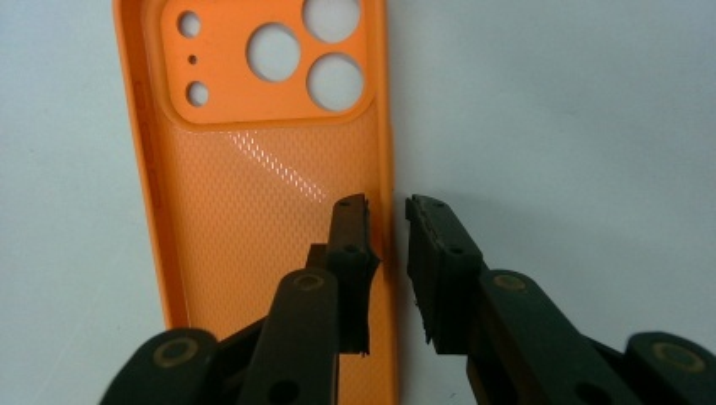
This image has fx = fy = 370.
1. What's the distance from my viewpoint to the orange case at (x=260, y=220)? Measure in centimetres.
11.8
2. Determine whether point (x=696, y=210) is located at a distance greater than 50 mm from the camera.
yes
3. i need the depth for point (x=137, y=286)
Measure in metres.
0.132
